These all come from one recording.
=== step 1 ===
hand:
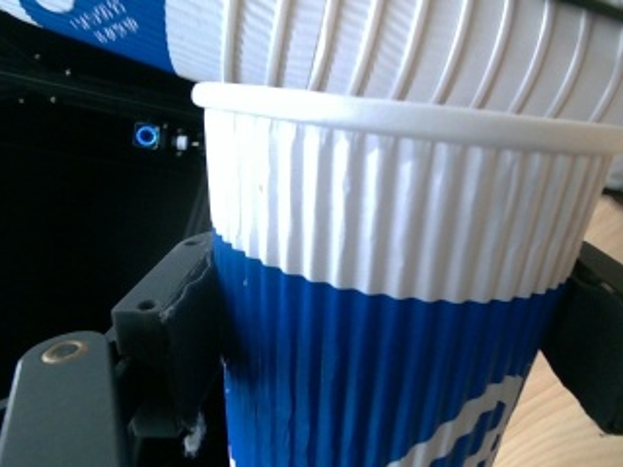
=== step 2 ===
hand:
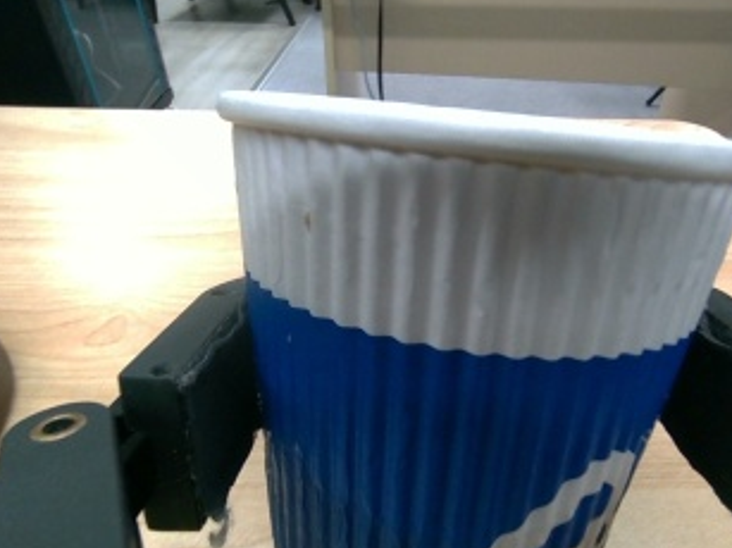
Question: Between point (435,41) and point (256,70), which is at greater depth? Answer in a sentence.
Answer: Checking point (435,41) against point (256,70), the farther from the camera turns out to be point (256,70).

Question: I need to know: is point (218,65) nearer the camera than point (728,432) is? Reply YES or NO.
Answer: NO.

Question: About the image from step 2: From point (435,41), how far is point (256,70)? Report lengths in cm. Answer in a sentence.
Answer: Point (435,41) and point (256,70) are 129.4 centimeters apart.

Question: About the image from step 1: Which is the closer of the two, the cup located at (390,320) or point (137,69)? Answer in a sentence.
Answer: The cup located at (390,320) and point (137,69) differ in depth, and the closer of them is the cup located at (390,320).

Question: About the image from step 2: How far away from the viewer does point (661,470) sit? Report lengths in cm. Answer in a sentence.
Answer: In camera coordinates, point (661,470) has a depth of 13.3 centimeters.

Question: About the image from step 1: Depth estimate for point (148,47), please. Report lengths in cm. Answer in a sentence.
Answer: Relative to the camera, point (148,47) sits at a depth of 16.1 centimeters.

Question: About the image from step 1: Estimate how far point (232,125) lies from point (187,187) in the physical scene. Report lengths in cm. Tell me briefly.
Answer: Straight-line distance, point (187,187) to point (232,125): 134.3 centimeters.

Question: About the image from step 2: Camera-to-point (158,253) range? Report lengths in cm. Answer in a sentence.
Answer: In camera coordinates, point (158,253) has a depth of 21.5 centimeters.

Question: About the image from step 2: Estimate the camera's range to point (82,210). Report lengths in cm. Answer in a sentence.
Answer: In camera coordinates, point (82,210) has a depth of 24.2 centimeters.

